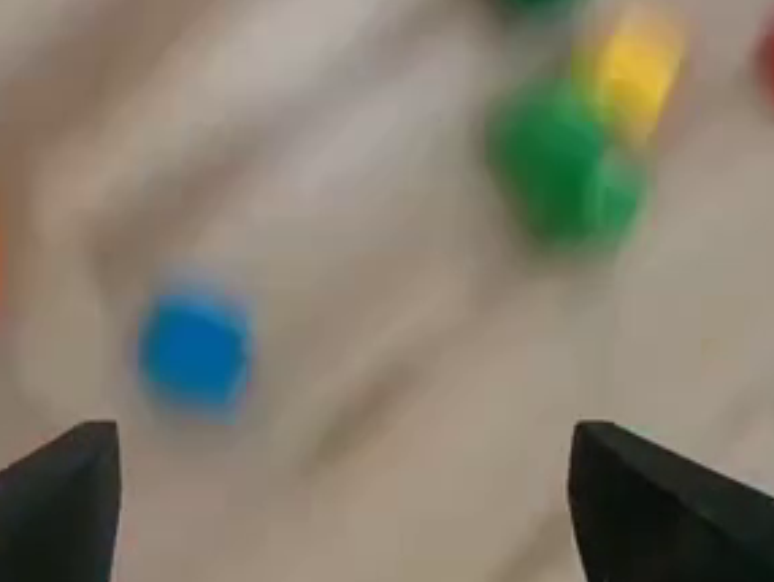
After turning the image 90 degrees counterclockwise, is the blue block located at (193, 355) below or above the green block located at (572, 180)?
below
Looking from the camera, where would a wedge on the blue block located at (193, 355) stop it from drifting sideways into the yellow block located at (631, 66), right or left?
right
